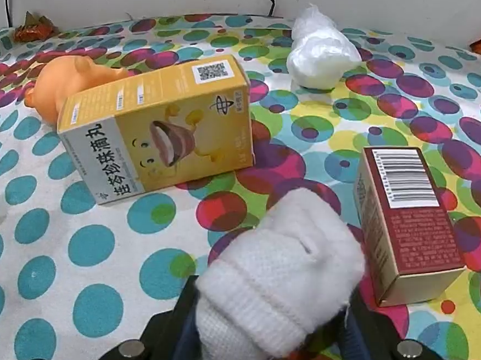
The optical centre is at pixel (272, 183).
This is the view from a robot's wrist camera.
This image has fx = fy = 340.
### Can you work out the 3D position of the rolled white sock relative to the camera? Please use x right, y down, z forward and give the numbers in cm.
[0.4, 2.2, 8.5]

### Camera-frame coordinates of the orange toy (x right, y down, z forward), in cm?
[-11.7, -6.5, 16.3]

